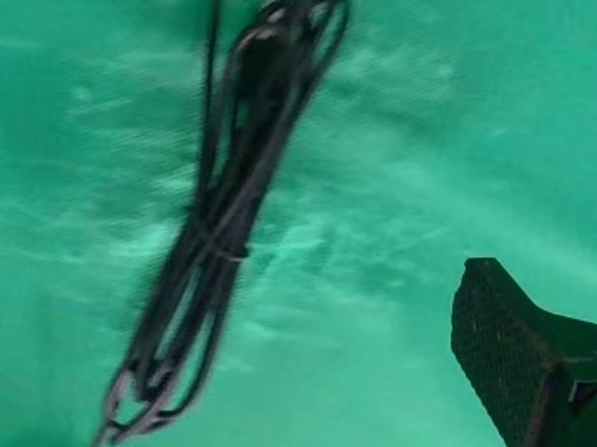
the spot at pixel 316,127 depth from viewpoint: 0.229 metres
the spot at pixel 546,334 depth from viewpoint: 0.125 metres
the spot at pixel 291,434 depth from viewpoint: 0.266 metres
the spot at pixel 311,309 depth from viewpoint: 0.251 metres
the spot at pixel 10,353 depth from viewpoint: 0.223 metres
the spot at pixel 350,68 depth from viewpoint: 0.227 metres
